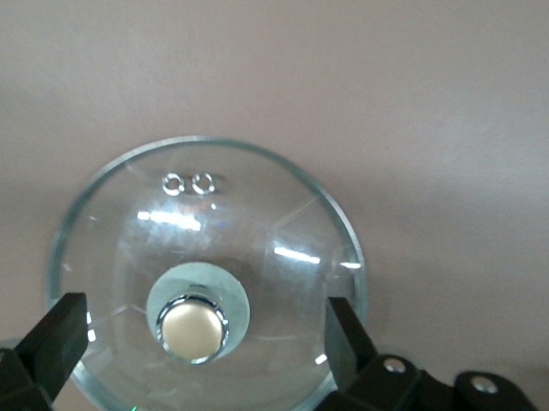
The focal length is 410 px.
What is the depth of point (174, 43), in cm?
29.5
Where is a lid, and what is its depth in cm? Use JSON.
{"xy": [206, 250], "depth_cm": 30.8}
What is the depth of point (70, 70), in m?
0.299
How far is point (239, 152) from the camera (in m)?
0.300
